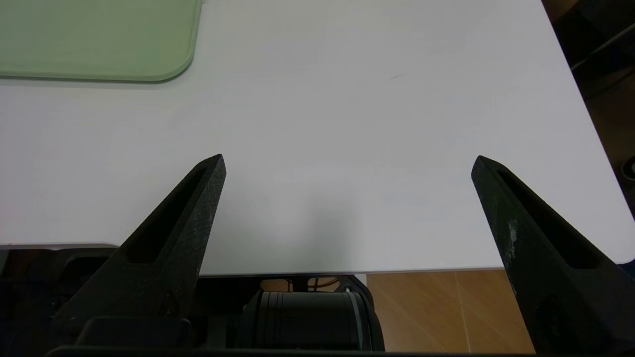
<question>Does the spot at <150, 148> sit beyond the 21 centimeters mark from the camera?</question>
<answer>yes</answer>
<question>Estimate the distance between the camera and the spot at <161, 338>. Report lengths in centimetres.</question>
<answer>about 5.4 centimeters</answer>
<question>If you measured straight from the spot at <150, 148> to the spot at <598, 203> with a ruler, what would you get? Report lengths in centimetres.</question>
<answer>about 39.3 centimeters</answer>
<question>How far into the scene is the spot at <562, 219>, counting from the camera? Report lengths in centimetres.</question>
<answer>about 8.4 centimeters</answer>
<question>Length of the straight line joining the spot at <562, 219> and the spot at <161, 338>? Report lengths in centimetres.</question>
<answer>about 9.7 centimeters</answer>
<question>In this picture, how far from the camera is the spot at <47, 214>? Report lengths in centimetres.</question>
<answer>about 23.8 centimeters</answer>
